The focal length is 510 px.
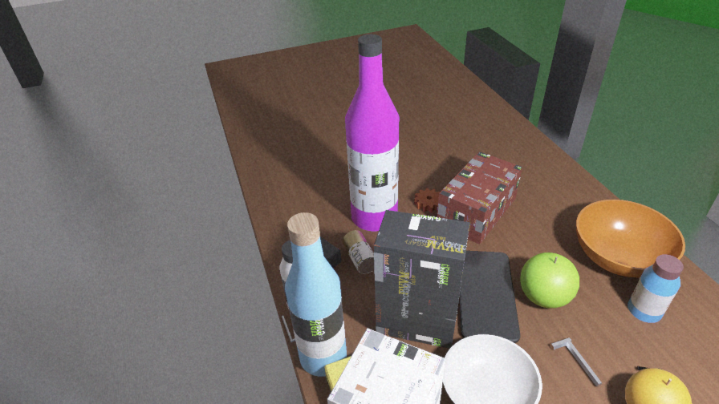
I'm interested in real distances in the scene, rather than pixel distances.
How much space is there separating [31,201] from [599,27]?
8.011ft

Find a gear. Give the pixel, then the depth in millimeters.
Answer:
(427,199), 848 millimeters

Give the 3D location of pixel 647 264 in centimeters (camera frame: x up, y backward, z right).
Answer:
(-9.0, -73.3, 41.2)

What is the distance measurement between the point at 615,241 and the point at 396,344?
0.500m

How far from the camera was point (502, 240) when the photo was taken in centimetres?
78.7

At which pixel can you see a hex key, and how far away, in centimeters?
[578, 357], 62.6 centimeters

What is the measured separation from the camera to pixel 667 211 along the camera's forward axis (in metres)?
2.052

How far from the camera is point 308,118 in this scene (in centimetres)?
107.5

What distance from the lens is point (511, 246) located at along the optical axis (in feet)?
2.551

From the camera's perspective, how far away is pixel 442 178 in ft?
2.977

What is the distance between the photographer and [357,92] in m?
0.688

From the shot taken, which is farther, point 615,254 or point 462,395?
point 615,254

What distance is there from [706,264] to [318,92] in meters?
1.572

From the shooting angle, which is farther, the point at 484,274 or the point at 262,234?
the point at 262,234

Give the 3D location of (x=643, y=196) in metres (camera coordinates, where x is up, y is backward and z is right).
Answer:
(0.022, -2.122, 1.174)

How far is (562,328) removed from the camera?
666 mm

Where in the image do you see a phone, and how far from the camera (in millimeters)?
(488,296), 698 millimeters

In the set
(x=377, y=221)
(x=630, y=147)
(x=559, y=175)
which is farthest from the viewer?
(x=630, y=147)

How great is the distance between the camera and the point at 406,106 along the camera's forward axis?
1.096 m

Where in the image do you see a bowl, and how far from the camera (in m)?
[627,236], 0.775 m

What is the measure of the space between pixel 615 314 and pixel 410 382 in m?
0.411
